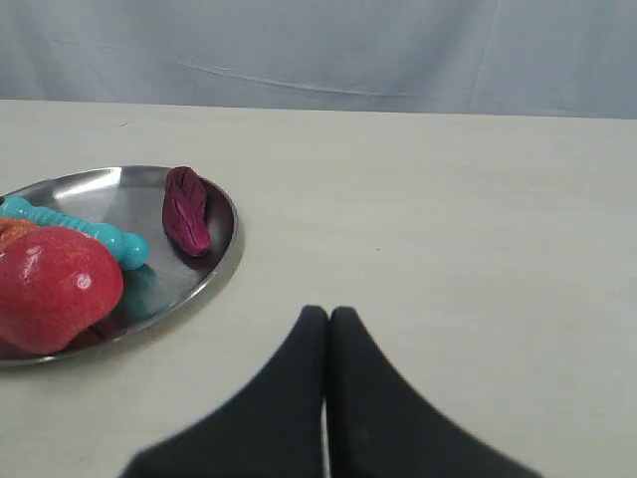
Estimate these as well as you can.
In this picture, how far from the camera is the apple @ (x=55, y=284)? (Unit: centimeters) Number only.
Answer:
31.8
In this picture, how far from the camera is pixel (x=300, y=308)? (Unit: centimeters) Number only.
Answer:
36.7
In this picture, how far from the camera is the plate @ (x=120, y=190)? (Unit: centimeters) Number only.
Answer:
50.9
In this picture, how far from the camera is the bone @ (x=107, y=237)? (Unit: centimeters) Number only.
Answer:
37.4
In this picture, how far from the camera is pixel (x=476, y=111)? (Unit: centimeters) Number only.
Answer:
91.3
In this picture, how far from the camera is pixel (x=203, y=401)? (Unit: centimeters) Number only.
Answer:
30.5
